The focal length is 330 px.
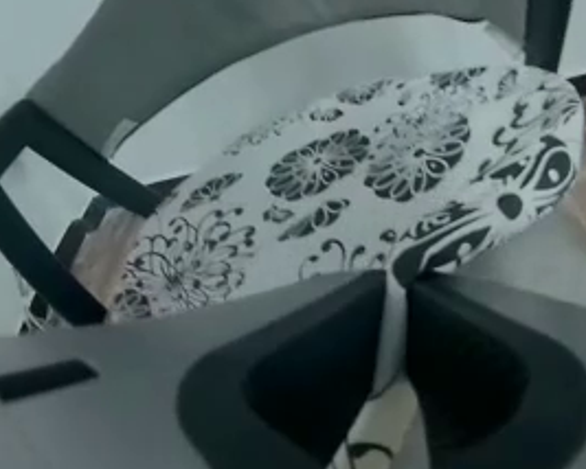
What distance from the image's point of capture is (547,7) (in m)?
0.13

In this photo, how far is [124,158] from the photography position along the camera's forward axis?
1.17 meters

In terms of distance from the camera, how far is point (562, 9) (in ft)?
0.40

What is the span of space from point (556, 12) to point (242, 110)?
842mm

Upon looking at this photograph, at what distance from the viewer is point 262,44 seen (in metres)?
0.36

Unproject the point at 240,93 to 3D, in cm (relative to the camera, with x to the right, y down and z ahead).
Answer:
(-15.2, -35.7, 83.5)

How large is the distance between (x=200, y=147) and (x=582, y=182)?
3.473 feet

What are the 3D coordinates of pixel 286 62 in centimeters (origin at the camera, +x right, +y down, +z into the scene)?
(-3.3, -40.3, 73.3)

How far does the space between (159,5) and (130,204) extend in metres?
0.23

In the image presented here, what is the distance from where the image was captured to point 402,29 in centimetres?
59.7

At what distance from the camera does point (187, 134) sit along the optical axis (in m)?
1.00

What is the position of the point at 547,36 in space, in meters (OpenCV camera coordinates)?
(0.164, -0.120, 0.145)

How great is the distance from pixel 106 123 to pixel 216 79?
539 mm

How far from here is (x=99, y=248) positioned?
134.4 cm

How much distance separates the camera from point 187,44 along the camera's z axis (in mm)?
354

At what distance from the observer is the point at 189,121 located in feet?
3.14
